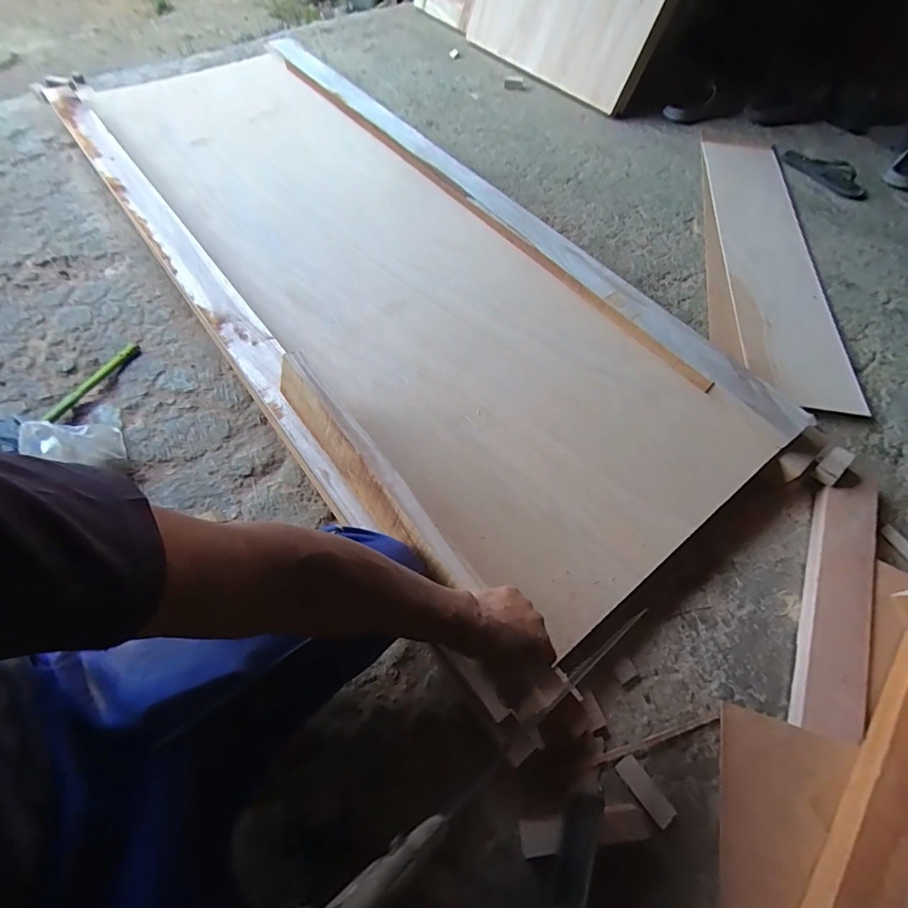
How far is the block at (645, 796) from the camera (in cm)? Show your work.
Edges: (621, 758), (671, 823)
Physical size: about 10.3 cm
Size in pixels = sqrt((671 - 621)^2 + (823 - 758)^2) = 82 px
Focal length: about 450 px
Depth = focal length * physical size / size in pixels = 450 * 10.3 / 82 = 56.5 cm
